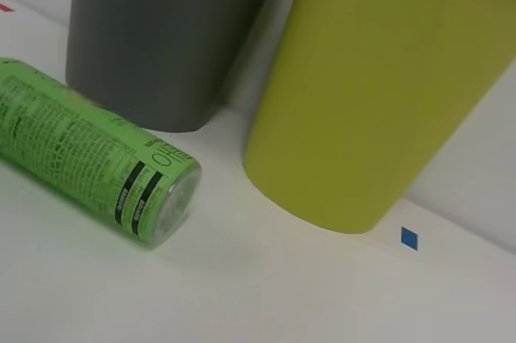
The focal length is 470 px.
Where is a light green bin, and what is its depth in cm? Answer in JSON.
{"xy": [378, 75], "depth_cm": 34.3}
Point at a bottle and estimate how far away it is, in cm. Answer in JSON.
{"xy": [73, 146], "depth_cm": 29.1}
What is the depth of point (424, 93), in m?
0.347
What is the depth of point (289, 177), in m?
0.417
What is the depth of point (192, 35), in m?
0.398
